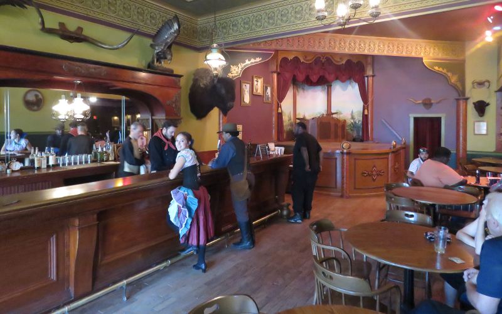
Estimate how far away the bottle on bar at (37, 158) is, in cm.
486.5
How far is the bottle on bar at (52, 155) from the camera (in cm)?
507.4
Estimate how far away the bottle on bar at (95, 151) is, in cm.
577.7
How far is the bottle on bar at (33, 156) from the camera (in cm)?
491.4
